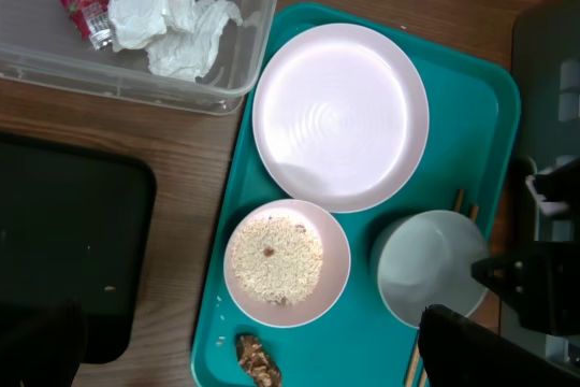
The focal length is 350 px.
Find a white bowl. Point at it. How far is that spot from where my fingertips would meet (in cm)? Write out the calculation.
Where the fingertips would meet: pixel (251, 318), depth ≈ 9.5 cm
White bowl: pixel (280, 316), depth ≈ 33.8 cm
Forward = object depth - fingertip depth = 33.8 - 9.5 = 24.3 cm
Right of the fingertips ≈ 2.6 cm
Down from the fingertips ≈ 8.4 cm
Distance = √(forward² + right² + down²) = √(24.3² + 2.6² + 8.4²) = 25.8 cm
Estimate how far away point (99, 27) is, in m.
0.298
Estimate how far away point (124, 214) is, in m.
0.332
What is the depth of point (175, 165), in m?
0.342
